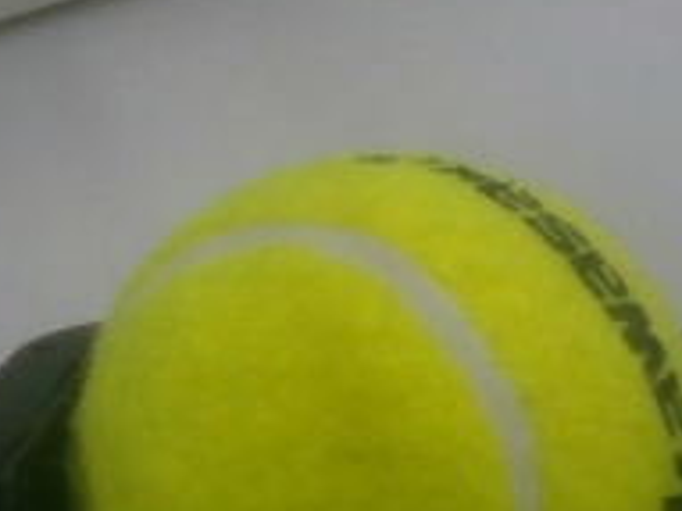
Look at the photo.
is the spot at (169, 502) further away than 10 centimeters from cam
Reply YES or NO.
NO

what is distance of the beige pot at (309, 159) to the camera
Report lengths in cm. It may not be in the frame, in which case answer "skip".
skip

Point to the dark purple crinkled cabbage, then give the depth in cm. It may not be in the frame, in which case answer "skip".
skip

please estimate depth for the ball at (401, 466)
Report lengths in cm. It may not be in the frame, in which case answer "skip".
In camera coordinates, the ball at (401, 466) has a depth of 6.0 centimeters.

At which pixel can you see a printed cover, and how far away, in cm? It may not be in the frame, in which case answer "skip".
skip

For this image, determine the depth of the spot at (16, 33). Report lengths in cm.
From where the picture was taken, the spot at (16, 33) is about 19.8 centimeters away.

